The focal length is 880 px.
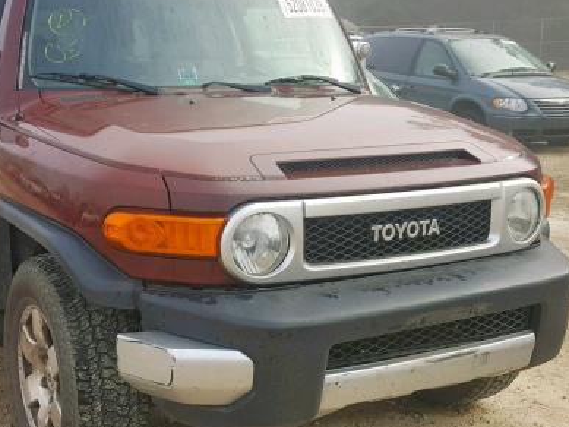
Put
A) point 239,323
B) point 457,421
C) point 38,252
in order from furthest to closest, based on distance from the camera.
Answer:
point 457,421, point 38,252, point 239,323

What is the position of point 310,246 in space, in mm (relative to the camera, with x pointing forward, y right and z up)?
(2744, 81, -102)

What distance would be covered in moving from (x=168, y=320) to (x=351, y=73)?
215cm

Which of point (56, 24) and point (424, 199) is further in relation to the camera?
point (56, 24)

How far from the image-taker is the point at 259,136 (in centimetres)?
295

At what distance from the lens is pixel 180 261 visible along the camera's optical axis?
265cm

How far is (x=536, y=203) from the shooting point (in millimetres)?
3259

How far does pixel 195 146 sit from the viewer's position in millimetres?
2785

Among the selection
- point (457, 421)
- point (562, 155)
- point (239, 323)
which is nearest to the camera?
point (239, 323)

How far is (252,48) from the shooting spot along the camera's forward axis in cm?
403

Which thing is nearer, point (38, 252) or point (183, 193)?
point (183, 193)

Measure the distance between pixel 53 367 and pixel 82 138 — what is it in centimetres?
82

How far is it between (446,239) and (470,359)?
407 mm

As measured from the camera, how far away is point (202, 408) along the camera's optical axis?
267cm

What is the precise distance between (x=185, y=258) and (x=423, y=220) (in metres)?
0.82

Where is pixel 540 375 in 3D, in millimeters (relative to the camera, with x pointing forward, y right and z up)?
(4400, 1251, -792)

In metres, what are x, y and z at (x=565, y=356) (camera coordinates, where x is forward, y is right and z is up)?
(4.66, 1.45, -0.74)

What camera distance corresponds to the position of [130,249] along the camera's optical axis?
105 inches

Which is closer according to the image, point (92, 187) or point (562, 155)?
point (92, 187)

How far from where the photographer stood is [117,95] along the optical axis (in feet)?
11.5

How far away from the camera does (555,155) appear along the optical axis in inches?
482

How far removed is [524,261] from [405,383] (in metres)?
0.69

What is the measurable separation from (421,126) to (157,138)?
106 cm
